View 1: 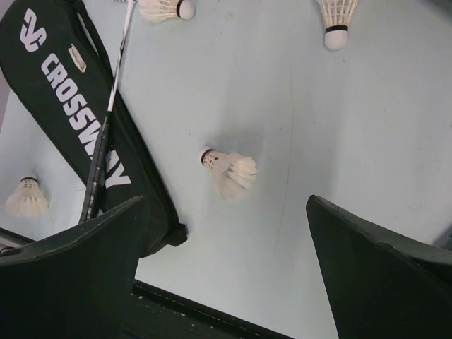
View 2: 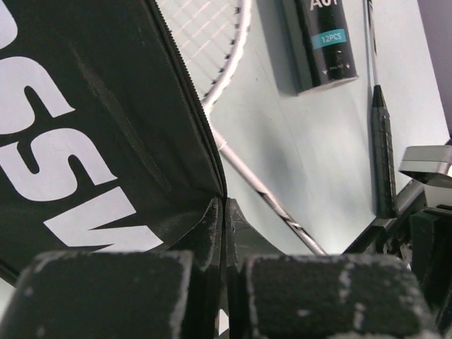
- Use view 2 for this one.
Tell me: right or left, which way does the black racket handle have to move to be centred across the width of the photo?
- left
